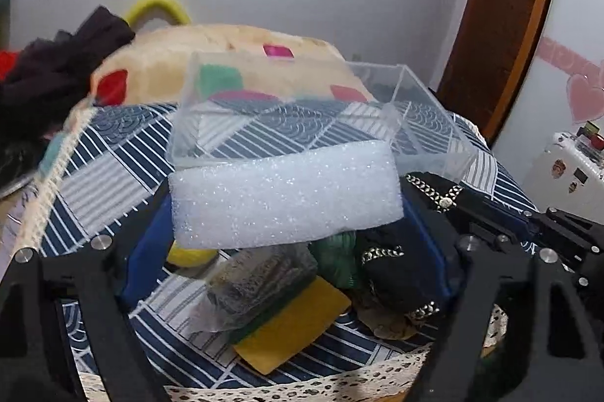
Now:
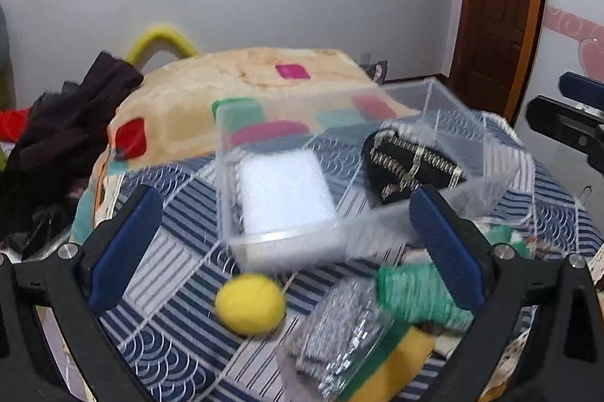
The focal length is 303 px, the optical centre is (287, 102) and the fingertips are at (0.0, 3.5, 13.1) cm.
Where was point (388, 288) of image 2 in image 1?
[321, 245]
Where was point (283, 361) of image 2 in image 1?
[204, 298]
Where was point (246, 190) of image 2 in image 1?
[206, 137]
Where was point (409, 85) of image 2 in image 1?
[381, 65]
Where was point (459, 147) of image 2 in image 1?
[424, 137]
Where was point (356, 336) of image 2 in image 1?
[277, 282]
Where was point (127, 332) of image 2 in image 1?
[65, 247]
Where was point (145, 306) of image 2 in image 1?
[87, 226]
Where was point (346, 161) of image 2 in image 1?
[308, 127]
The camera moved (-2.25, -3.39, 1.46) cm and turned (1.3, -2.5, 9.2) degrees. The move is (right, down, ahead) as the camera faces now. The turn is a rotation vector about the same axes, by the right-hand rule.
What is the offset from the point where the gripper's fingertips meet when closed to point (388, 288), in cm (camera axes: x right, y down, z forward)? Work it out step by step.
Same point in image 1: (321, 245)
Lens distortion: too large to triangulate
Estimated depth: about 17.3 cm
Right of the camera: about 7.1 cm
Down from the camera: about 13.0 cm
Offset = (right, down, depth) - fingertips = (7.1, 13.0, 17.3) - (0.0, 3.5, 13.1) = (7.1, 9.5, 4.2) cm
Is that point where the fingertips would close? no
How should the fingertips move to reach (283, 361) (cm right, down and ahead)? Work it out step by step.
Same point in image 1: (204, 298)
Lens distortion: too large to triangulate
Estimated depth: about 15.3 cm
Right of the camera: about -0.3 cm
Down from the camera: about 18.1 cm
Offset = (right, down, depth) - fingertips = (-0.3, 18.1, 15.3) - (0.0, 3.5, 13.1) = (-0.3, 14.6, 2.2) cm
Is that point where the fingertips would close? no
